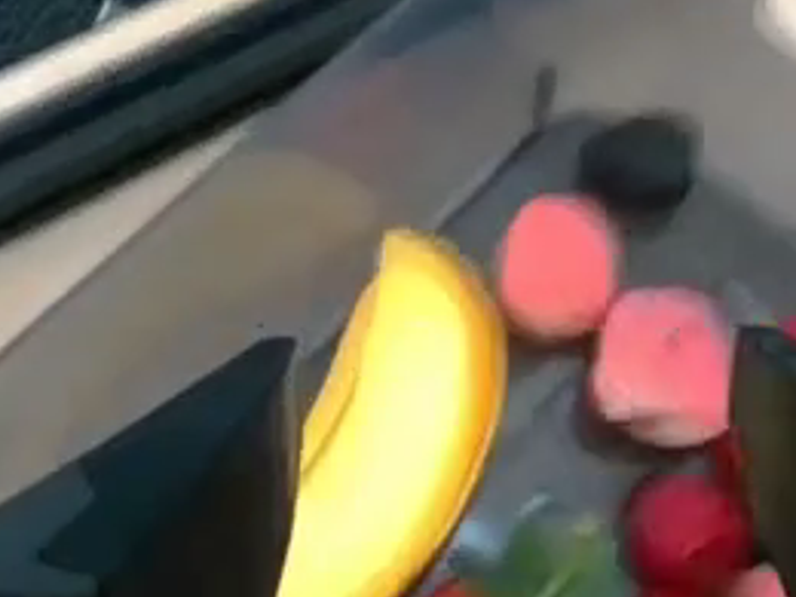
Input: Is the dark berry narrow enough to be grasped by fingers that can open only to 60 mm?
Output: Yes.
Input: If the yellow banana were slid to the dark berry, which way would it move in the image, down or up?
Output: Up.
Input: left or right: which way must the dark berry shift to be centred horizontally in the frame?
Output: Left.
